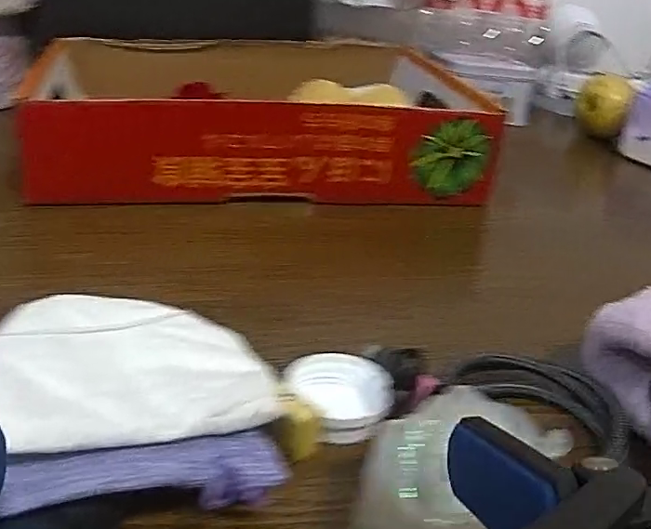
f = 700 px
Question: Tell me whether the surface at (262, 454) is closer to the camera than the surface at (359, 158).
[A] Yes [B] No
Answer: [A] Yes

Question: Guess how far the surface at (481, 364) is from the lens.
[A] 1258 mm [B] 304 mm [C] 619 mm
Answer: [B] 304 mm

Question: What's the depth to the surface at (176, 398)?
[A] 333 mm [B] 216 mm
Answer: [B] 216 mm

